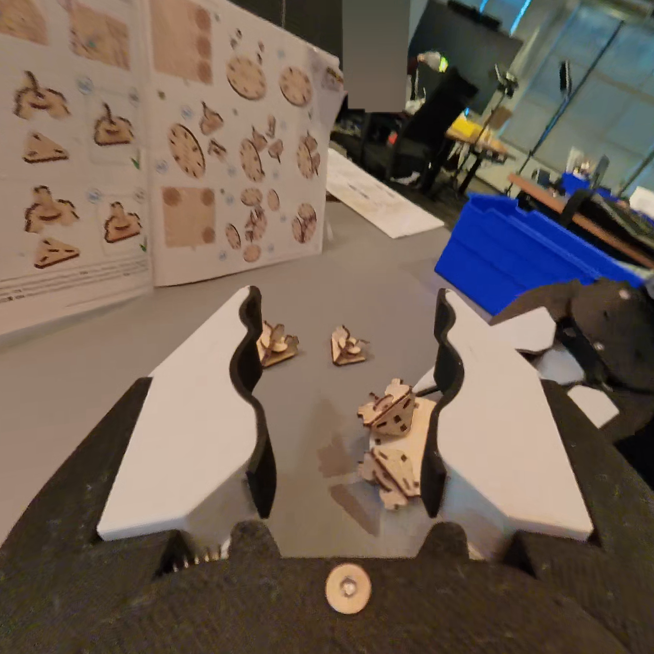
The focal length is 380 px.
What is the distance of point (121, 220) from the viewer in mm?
221

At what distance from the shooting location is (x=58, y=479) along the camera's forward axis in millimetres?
72

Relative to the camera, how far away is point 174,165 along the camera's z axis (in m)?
0.238

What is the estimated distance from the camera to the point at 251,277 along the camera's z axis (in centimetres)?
31.3

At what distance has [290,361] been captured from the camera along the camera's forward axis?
25.6 centimetres

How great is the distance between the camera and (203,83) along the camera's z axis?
0.236 meters

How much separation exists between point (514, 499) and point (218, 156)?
265 millimetres

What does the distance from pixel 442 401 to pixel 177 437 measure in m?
0.058

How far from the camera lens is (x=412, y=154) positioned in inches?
88.06

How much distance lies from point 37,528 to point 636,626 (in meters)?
0.088

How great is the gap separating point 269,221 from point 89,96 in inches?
5.88

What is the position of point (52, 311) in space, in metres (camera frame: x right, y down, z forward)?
(-0.136, -0.008, 0.201)

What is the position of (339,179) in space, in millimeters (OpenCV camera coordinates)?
(24, -246, 632)

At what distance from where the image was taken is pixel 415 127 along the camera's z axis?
2.055m

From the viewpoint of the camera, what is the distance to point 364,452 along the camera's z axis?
220 millimetres

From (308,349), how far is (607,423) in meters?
0.188

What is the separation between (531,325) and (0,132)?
0.898 feet

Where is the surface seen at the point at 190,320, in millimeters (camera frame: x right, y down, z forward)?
(-85, -4, 249)
